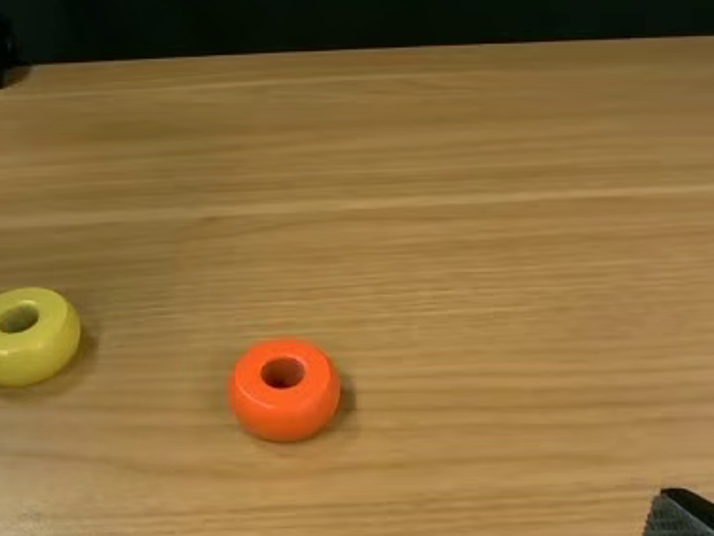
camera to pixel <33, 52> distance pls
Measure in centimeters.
65.9 cm from the camera.
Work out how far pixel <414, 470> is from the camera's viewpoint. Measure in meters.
Approximately 0.276 m.
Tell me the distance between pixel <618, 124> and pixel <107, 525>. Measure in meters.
Somewhere around 0.403 m.
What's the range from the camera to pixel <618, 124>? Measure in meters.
Its depth is about 0.501 m.
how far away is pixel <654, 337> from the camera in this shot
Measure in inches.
That's 13.3 in.
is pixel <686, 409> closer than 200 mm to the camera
Nope.
